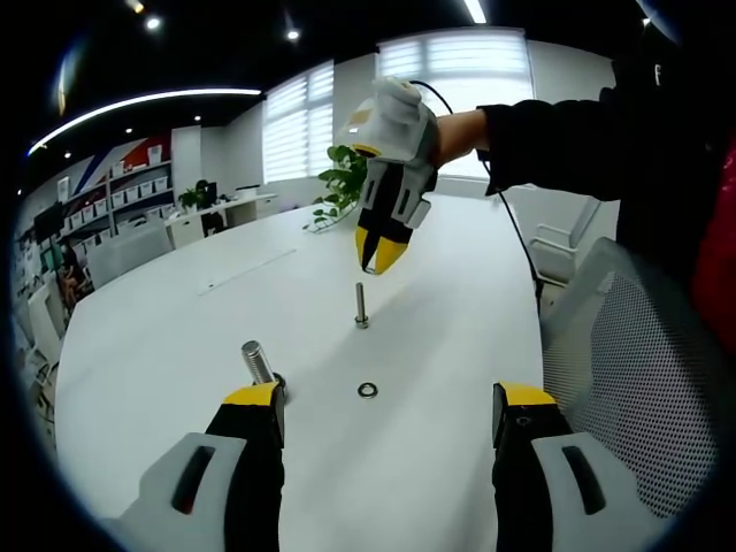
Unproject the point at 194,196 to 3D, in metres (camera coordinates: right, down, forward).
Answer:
(-2.313, -1.059, 2.198)

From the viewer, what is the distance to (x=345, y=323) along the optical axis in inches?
12.66

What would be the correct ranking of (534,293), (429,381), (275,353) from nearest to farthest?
1. (429,381)
2. (275,353)
3. (534,293)

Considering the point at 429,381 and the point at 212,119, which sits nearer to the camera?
the point at 429,381

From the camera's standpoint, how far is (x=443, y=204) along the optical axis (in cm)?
138.5

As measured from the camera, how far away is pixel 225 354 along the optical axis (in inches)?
9.89

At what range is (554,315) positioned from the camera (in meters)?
0.29

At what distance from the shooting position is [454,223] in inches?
35.67

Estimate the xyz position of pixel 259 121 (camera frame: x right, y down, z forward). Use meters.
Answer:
(-2.312, -2.999, 3.387)

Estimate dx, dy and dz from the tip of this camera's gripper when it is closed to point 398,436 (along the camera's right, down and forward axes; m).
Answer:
(0.009, 0.068, 0.057)

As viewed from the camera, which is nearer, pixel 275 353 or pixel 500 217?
pixel 275 353

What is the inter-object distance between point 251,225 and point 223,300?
713 mm

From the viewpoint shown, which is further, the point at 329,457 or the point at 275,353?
the point at 275,353

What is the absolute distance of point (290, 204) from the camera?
364.5 cm

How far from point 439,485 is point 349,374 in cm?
14.4

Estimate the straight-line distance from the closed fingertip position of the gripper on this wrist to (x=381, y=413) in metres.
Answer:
0.10

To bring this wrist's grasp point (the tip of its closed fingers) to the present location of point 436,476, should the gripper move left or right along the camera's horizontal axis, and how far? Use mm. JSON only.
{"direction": "right", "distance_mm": 36}

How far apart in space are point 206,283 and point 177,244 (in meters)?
2.27

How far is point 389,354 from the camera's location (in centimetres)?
26.7

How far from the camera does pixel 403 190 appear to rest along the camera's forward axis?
230 mm

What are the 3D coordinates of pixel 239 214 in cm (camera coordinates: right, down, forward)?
(-192.1, -90.8, 277.2)

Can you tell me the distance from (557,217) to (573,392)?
2.27m

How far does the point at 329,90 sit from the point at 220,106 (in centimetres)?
267.3

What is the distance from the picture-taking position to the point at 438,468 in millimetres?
143

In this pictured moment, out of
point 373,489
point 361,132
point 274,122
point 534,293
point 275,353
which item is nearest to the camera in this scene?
point 373,489

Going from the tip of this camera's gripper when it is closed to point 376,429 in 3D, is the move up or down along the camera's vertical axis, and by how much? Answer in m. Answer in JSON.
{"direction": "down", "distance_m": 0.065}

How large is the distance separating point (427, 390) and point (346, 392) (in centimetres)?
7.8
